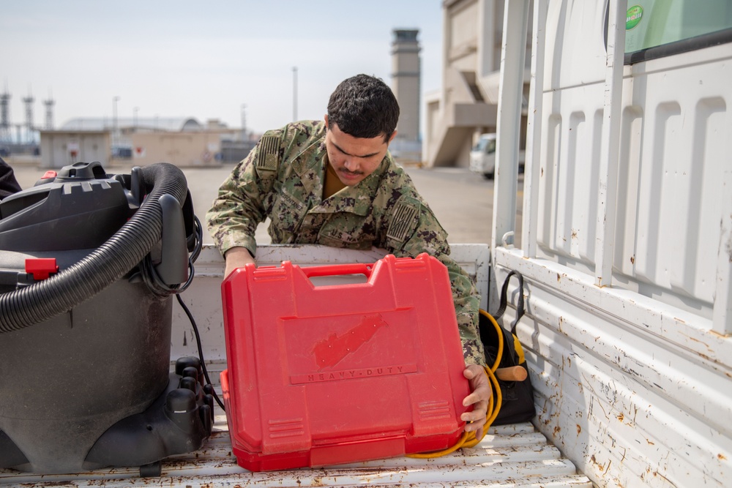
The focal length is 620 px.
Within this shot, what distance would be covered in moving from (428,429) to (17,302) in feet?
3.61

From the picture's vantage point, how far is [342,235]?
2.47 metres

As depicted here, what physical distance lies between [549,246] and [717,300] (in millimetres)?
915

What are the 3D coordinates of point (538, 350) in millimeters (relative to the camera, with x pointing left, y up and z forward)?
(-613, -380, 2201)

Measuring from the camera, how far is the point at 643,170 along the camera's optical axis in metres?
1.74

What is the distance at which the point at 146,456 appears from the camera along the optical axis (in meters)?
1.69

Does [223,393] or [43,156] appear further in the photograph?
[43,156]

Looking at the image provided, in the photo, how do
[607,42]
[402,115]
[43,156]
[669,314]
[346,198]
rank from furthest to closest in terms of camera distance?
[402,115], [43,156], [346,198], [607,42], [669,314]

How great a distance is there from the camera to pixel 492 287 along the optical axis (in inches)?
100

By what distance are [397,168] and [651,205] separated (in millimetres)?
1028

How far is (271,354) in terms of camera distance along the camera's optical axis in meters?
1.71

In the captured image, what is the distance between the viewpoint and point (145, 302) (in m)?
1.68

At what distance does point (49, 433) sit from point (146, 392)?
0.86 feet

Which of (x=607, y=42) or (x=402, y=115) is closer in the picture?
(x=607, y=42)

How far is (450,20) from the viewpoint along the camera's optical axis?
1435 inches

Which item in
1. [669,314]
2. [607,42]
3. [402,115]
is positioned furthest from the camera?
[402,115]

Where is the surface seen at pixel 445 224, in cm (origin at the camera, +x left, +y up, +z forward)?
(-139, 33, 1085)

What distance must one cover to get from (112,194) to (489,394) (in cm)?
120

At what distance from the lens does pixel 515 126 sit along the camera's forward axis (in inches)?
98.8

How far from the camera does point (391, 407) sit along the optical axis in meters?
1.75

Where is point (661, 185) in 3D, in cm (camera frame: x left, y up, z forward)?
(-80, 16, 168)

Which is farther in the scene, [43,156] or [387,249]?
[43,156]

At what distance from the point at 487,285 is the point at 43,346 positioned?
1.67m
